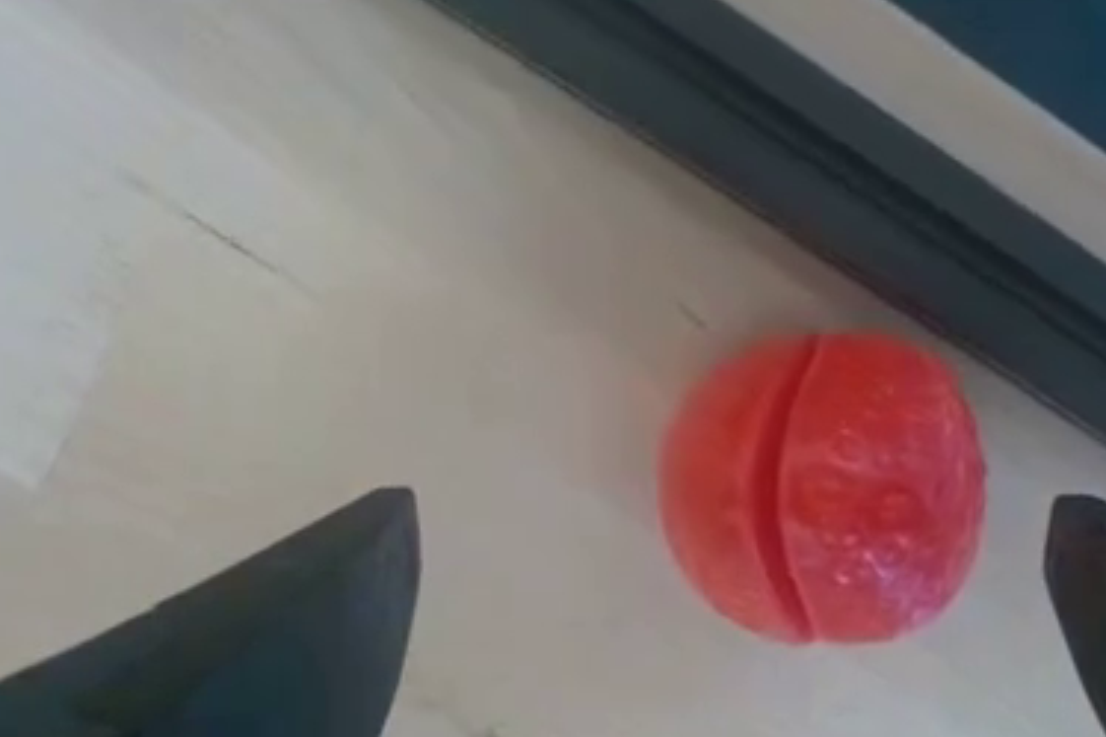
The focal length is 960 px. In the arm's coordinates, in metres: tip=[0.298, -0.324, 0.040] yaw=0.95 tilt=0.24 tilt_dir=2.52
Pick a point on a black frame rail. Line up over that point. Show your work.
Black frame rail: pixel (894, 187)
Spot straight below the gripper: (740, 530)
Offset right in the image ≈ 0.022 m
Offset up in the image ≈ 0.044 m
Image right, in the arm's axes = (cos(yaw), sin(yaw)) = (cos(0.95), sin(0.95)) = (0.582, 0.813)
Image up, in the arm's axes = (-sin(yaw), cos(yaw)) = (-0.813, 0.582)
Move = offset right × image right + offset up × image up = 0.022 × (0.582, 0.813) + 0.044 × (-0.813, 0.582) = (-0.023, 0.043) m
New position = tip + move = (0.298, -0.324) + (-0.023, 0.043) = (0.275, -0.281) m
Distance to move = √((-0.023)² + 0.043²) = 0.049 m
Lined up before the move (within 0.02 m)? 0.049 ≥ 0.02, so no
